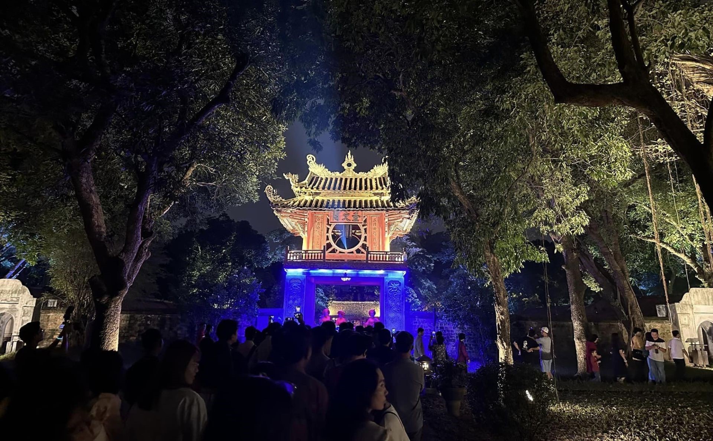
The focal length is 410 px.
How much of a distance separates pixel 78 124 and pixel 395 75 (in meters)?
6.69

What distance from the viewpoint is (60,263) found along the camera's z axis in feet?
50.1

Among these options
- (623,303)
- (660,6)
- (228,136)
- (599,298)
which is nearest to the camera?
(660,6)

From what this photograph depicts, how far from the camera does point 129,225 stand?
818cm

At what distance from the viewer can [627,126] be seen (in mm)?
10539

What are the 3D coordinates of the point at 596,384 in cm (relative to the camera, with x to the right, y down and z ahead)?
(545, 373, 932)

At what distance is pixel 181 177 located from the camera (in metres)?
9.91

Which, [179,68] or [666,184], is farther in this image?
[666,184]

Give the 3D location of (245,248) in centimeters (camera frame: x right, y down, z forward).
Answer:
(-771, 194, 2852)

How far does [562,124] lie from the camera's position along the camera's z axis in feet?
23.5

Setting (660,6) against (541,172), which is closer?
(660,6)

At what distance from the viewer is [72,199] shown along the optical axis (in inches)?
425

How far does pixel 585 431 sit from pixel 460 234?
4.63 metres

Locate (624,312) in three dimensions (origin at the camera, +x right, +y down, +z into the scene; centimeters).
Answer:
(816, 281, 1250)

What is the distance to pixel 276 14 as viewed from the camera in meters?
9.22

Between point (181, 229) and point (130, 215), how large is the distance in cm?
1797

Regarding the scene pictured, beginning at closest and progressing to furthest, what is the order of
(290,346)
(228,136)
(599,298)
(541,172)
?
(290,346)
(541,172)
(228,136)
(599,298)

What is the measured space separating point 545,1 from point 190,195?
400 inches

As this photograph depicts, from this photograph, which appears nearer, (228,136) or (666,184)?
(228,136)

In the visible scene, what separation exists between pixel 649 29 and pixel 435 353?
7.50m

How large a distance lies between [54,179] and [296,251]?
484 inches

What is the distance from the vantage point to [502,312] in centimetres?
858

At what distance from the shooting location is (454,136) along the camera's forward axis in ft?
26.4
